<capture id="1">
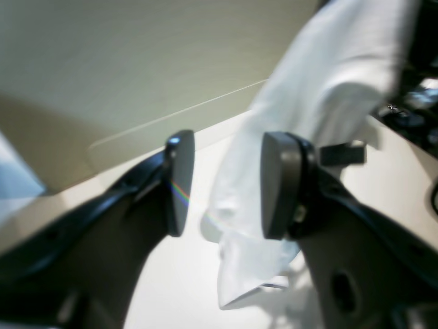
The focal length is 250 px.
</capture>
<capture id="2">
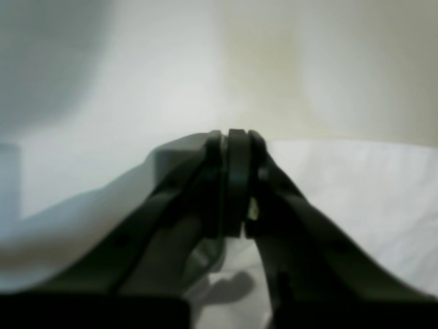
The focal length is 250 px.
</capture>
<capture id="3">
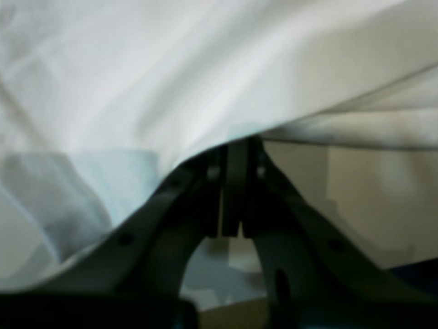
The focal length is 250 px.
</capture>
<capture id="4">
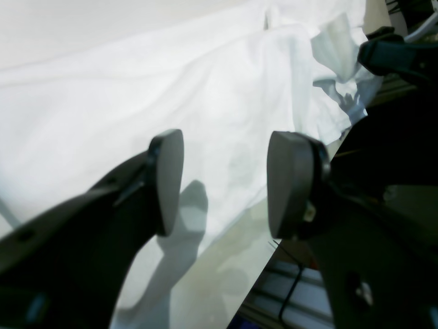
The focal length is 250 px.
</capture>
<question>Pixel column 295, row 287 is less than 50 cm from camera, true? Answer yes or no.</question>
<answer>yes</answer>
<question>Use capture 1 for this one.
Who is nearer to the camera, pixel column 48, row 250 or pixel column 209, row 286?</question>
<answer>pixel column 48, row 250</answer>
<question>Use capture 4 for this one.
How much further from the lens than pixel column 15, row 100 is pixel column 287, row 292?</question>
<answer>10.7 cm</answer>
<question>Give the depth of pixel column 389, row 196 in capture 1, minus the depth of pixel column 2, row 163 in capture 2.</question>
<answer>48.9 cm</answer>
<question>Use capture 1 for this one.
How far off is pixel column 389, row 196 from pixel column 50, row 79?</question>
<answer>73.8 cm</answer>
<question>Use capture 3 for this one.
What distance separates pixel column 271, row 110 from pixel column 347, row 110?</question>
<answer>4.3 cm</answer>
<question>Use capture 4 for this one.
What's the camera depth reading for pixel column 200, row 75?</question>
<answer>19.4 cm</answer>
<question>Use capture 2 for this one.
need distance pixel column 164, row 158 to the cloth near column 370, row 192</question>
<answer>13.3 cm</answer>
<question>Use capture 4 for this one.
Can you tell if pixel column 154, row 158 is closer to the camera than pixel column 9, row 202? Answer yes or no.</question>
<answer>yes</answer>
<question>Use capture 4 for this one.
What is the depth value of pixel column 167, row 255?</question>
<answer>18.4 cm</answer>
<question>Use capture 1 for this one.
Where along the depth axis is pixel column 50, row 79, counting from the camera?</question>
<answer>41.8 cm</answer>
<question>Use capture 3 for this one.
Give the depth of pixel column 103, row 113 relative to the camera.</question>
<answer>12.2 cm</answer>
